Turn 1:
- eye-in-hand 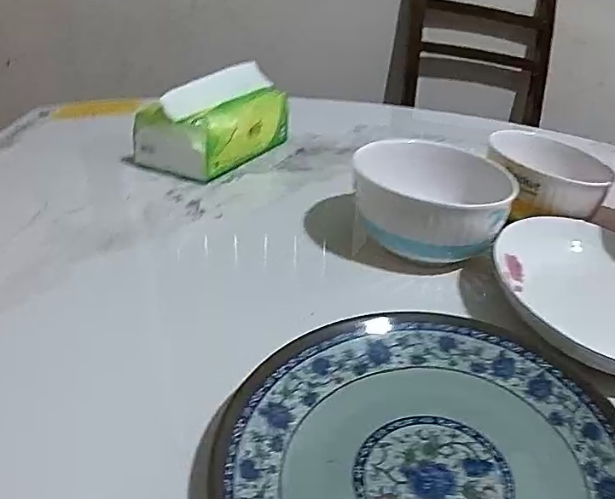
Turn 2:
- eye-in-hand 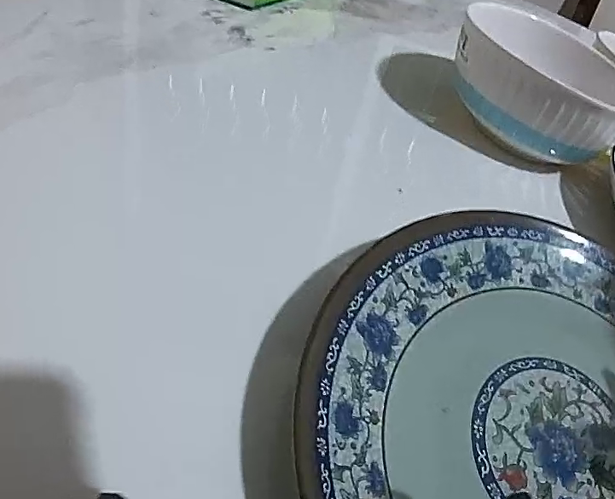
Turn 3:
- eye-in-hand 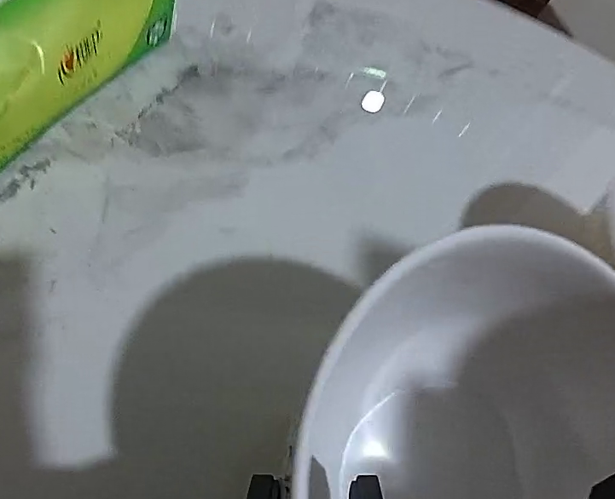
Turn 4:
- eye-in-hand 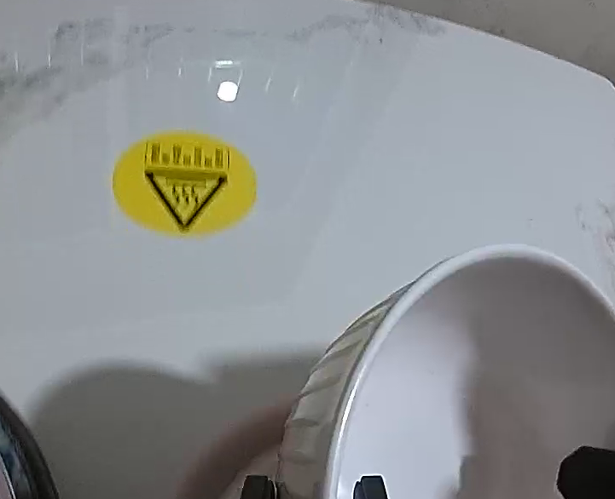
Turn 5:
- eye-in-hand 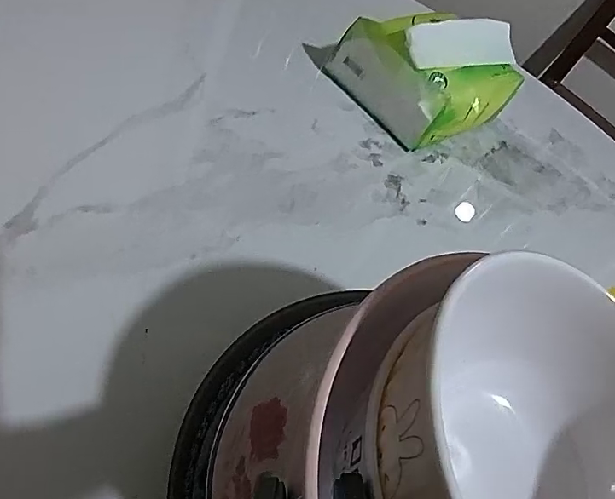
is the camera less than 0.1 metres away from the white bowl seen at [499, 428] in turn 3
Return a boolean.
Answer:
False
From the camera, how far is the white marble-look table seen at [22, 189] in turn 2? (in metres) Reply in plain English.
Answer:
Measured from the camera, the white marble-look table seen at [22, 189] in turn 2 is 0.200 metres away.
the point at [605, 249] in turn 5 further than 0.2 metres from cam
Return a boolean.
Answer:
True
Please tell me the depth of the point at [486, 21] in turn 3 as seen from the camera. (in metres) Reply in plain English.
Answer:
The depth of the point at [486, 21] in turn 3 is 0.371 metres.
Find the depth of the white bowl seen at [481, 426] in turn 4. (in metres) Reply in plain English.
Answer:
The z-distance from the camera to the white bowl seen at [481, 426] in turn 4 is 0.153 metres.
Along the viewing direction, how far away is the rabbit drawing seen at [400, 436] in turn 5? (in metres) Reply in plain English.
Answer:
The distance from the camera to the rabbit drawing seen at [400, 436] in turn 5 is 0.104 metres.
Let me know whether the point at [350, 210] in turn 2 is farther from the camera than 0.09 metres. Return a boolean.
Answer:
True
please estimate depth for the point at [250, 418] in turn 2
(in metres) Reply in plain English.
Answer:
The depth of the point at [250, 418] in turn 2 is 0.149 metres.
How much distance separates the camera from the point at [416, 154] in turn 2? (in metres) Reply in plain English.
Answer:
The camera is separated from the point at [416, 154] in turn 2 by 0.261 metres.
